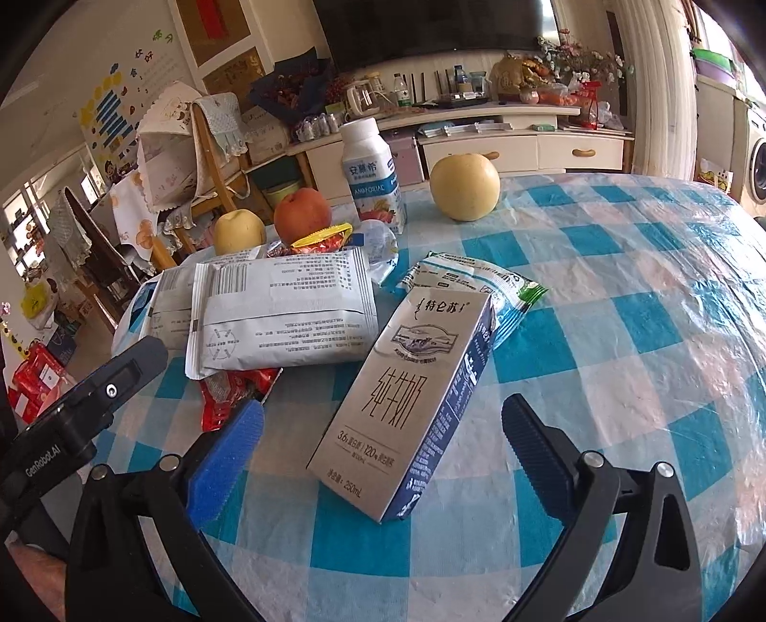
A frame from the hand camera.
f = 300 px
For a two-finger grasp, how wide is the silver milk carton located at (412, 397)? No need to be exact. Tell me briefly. Best guess: 0.06 m.
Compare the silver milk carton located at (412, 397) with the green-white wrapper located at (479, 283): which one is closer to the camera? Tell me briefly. Pretty sure it's the silver milk carton.
